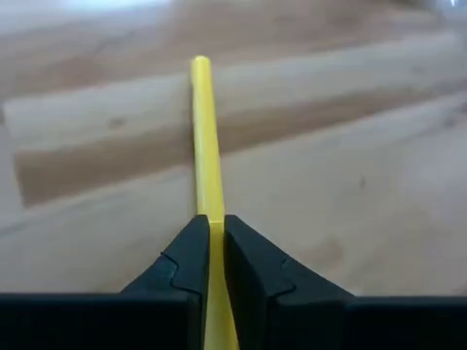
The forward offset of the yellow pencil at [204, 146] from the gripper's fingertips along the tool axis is 0.8 inches.
